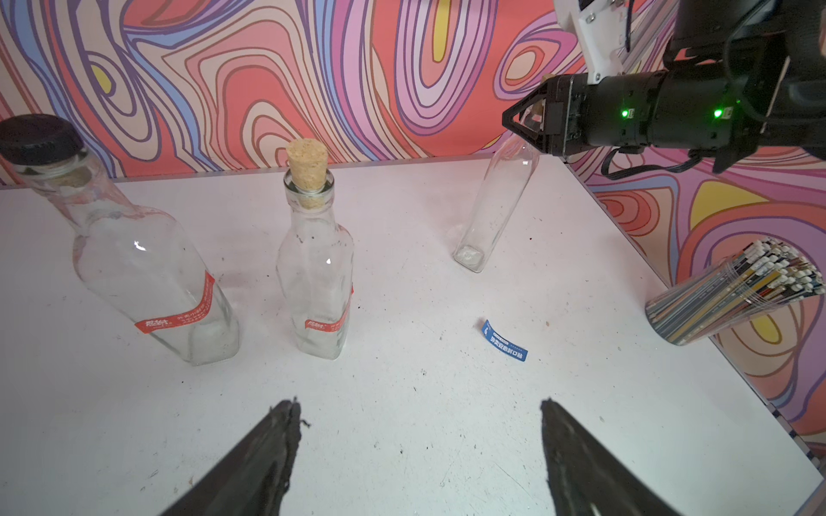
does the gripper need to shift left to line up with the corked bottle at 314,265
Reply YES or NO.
YES
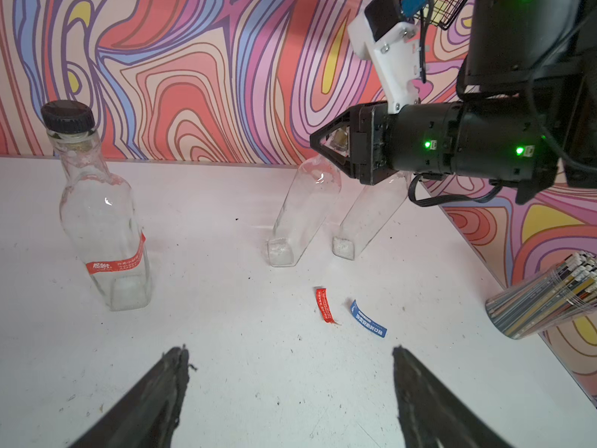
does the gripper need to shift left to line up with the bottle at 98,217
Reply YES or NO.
YES
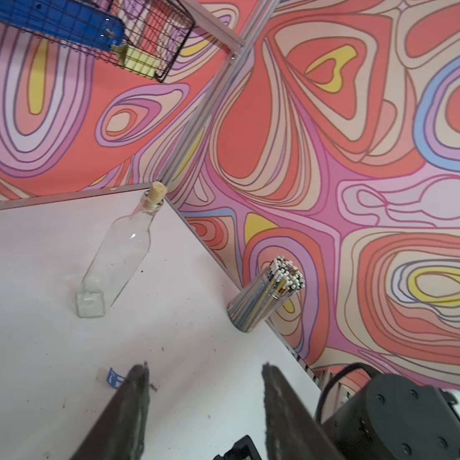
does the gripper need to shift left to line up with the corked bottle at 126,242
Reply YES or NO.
YES
